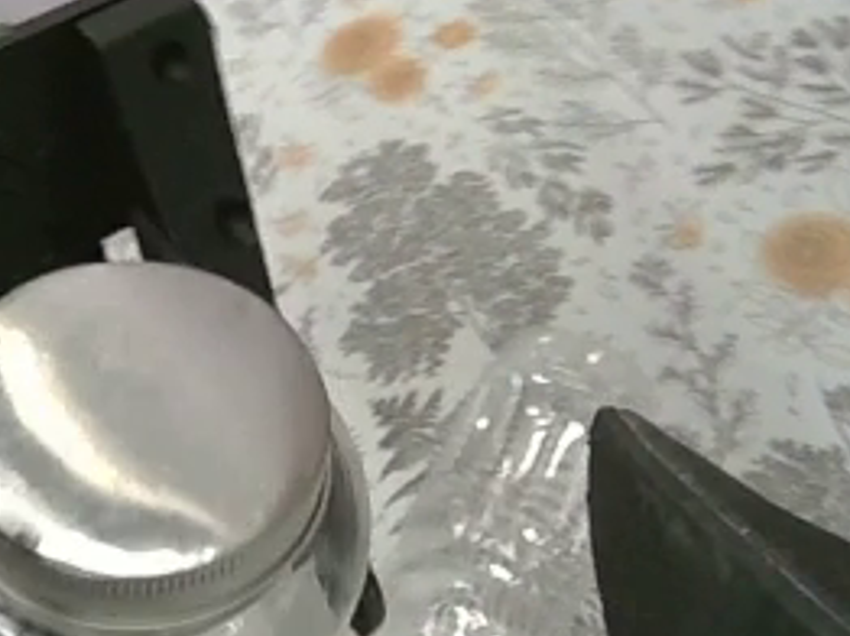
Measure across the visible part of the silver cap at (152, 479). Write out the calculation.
Actual size ≈ 5.3 cm
Edges: (95, 265), (192, 628)
Size in the image = √((192 - 95)² + (628 - 265)²) = 376 px
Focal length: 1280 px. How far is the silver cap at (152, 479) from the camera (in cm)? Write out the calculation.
Distance = focal length · actual size / size in the image = 1280 · 5.3 / 376 = 18.0 cm
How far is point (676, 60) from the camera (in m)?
0.593
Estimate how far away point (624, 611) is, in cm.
13.3
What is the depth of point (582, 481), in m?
0.491
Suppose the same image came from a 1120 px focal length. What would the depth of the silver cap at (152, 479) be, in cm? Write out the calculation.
Distance = focal length · actual size / size in the image = 1120 · 5.3 / 376 = 15.8 cm
